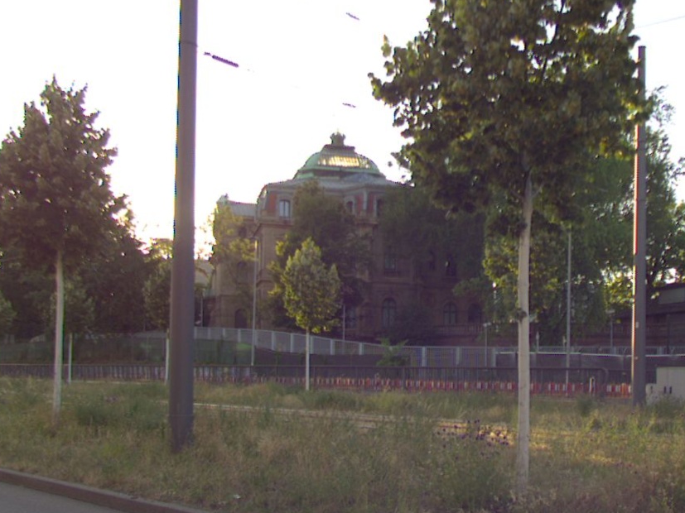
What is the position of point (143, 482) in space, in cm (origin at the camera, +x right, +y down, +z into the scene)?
(-210, 235, 877)

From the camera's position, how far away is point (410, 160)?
310 inches

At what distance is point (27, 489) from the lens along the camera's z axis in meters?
9.37

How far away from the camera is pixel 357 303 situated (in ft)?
232

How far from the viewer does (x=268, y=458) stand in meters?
10.4

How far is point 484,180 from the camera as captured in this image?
7.74m

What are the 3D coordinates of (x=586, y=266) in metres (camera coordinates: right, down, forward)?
(16.96, 0.65, 56.57)

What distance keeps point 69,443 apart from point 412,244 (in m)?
61.4

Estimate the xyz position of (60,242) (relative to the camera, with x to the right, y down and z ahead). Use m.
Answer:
(-4.77, -0.19, 14.57)

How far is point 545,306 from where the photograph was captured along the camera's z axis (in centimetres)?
2368

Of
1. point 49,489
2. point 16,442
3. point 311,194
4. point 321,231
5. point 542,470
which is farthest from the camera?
point 311,194

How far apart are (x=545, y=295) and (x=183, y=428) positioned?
47.7ft

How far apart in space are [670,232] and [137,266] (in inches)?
1949

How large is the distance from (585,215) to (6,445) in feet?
31.6

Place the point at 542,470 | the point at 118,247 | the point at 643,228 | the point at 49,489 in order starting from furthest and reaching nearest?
the point at 643,228, the point at 118,247, the point at 49,489, the point at 542,470

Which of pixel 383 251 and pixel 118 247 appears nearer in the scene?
pixel 118 247

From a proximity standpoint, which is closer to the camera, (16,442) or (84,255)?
(16,442)

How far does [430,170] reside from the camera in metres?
7.84

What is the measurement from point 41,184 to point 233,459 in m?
6.34

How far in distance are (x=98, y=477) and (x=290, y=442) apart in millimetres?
2555

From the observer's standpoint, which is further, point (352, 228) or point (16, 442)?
point (352, 228)

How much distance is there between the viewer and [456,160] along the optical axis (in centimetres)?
802

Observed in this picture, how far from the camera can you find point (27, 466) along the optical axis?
1031 centimetres
